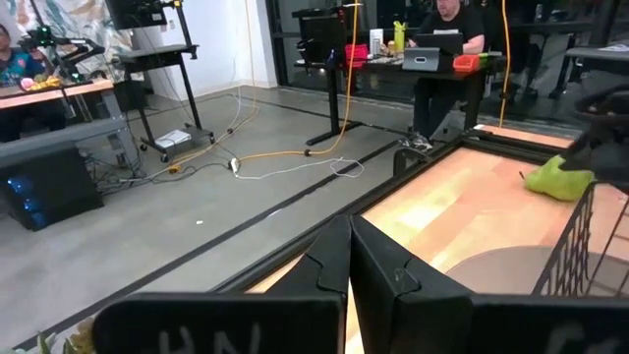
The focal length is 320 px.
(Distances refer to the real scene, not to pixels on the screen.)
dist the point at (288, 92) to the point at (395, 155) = 15.8 feet
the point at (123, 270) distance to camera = 6.3 feet
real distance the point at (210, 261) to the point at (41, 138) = 6.1 feet
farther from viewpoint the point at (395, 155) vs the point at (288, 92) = The point at (288, 92)
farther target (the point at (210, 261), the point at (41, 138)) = The point at (41, 138)
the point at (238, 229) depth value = 7.1 feet
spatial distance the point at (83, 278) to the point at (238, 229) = 3.1 feet
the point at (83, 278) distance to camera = 6.2 feet
